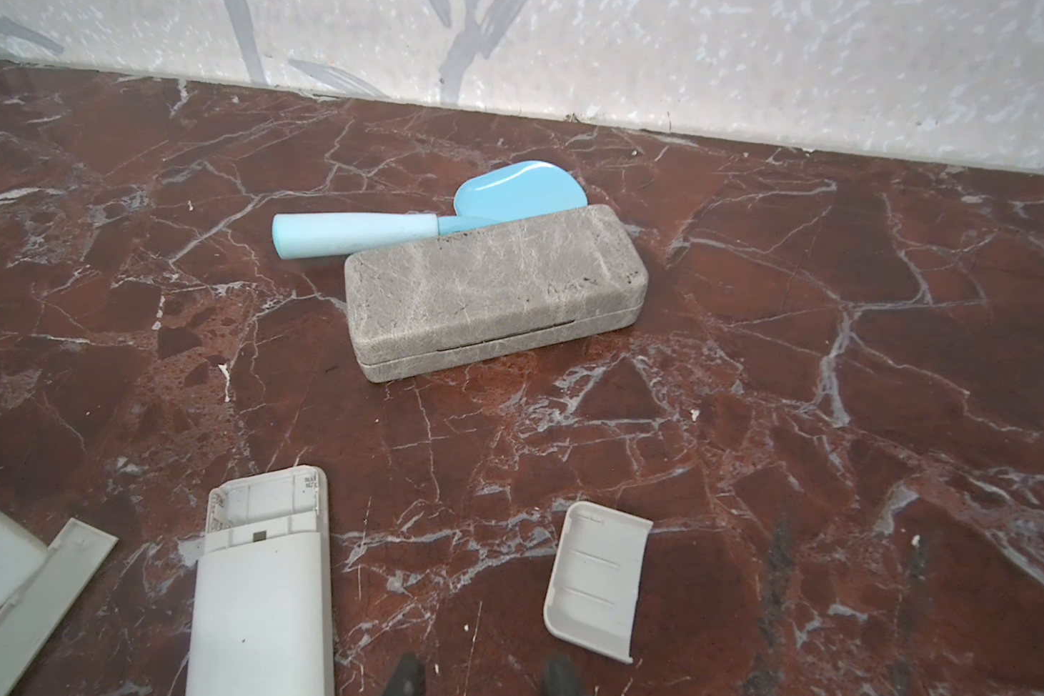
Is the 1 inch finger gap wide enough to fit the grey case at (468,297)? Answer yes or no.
no
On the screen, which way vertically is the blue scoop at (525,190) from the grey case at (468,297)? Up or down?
up
